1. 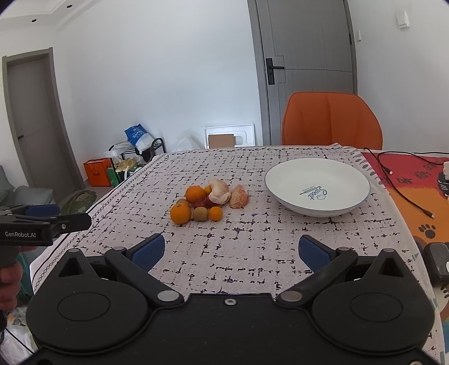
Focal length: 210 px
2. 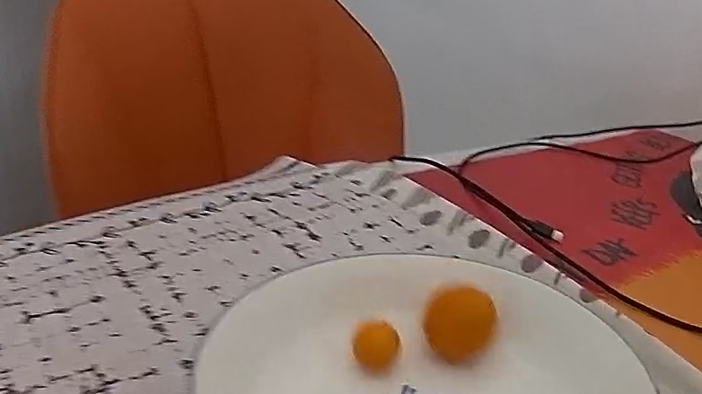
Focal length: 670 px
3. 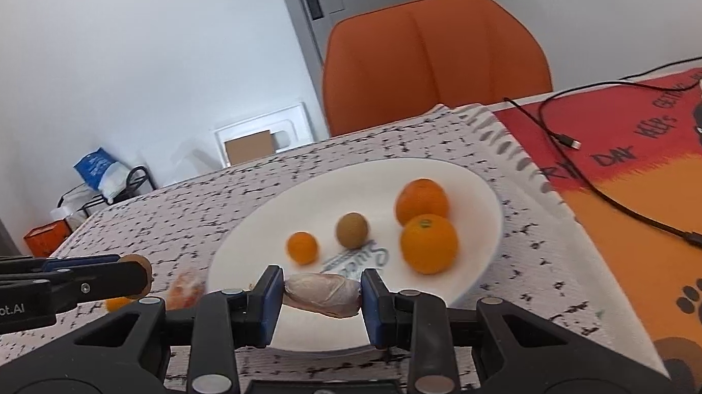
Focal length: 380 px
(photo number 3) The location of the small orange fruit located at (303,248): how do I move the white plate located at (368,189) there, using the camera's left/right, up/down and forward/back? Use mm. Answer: Left: 53 mm / down: 43 mm / back: 46 mm.
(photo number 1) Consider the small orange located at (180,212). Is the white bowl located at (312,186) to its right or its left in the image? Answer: Right.
